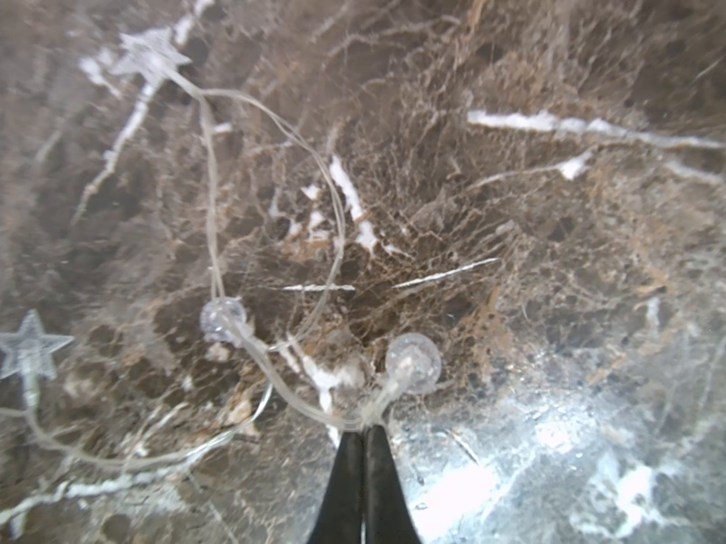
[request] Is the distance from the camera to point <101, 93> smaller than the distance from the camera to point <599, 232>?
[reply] No.
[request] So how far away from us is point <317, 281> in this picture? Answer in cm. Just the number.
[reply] 12.8
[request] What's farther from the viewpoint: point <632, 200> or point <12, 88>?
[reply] point <12, 88>
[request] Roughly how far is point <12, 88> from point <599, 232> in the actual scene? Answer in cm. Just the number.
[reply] 27.3
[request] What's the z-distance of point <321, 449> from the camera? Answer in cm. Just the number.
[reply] 12.8
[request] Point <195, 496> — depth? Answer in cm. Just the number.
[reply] 13.8
